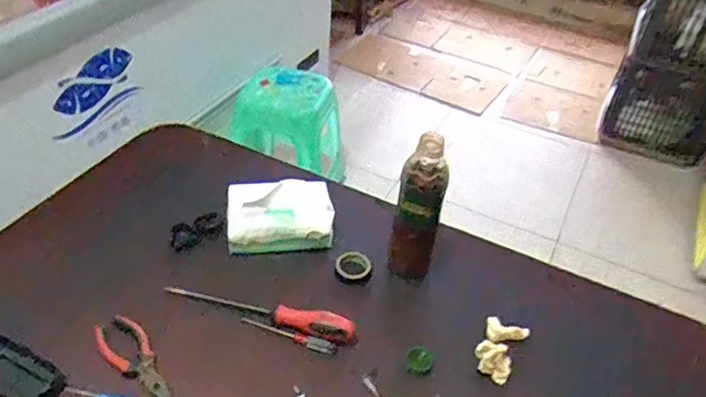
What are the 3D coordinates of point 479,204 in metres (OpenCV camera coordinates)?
(0.584, 0.028, 2.685)

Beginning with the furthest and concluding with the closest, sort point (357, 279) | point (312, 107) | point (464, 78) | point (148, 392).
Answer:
point (464, 78) → point (312, 107) → point (357, 279) → point (148, 392)

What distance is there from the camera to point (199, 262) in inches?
31.44

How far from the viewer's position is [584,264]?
194.0 centimetres

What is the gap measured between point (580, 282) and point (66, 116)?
3.816 ft

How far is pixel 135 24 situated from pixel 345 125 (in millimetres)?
1262

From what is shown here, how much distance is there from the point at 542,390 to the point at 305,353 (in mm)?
381

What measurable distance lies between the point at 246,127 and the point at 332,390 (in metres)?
1.288

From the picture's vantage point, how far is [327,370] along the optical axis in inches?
26.35

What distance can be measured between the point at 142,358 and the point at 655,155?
92.45 inches

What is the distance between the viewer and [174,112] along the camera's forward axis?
1820mm

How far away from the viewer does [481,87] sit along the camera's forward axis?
8.505ft

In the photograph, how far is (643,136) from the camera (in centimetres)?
236.0

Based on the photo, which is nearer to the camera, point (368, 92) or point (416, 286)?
point (416, 286)

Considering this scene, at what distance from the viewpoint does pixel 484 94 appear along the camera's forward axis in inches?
101.91

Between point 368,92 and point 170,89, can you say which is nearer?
point 170,89

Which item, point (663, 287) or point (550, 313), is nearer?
point (550, 313)

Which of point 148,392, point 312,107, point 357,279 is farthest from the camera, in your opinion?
point 312,107

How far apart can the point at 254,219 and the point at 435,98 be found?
1.953 metres

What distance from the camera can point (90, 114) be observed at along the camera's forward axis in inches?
53.96

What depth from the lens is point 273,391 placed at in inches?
25.45

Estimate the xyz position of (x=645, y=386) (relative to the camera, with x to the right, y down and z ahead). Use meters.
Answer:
(0.412, 0.264, 0.816)

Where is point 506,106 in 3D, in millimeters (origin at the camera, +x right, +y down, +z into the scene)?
(684, -409, 2586)
